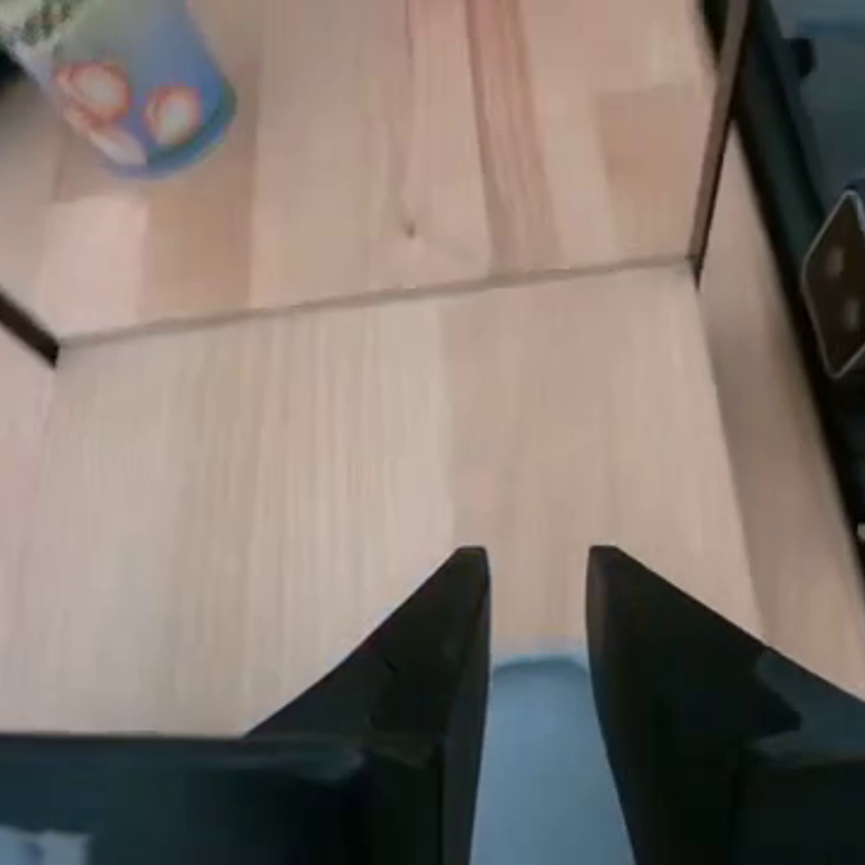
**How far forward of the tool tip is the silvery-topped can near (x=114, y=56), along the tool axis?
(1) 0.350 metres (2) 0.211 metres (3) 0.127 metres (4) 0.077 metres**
(2)

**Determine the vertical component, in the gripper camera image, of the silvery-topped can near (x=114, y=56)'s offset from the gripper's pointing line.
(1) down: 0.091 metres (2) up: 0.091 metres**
(2)

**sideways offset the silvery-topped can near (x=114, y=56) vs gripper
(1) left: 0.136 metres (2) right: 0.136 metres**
(1)

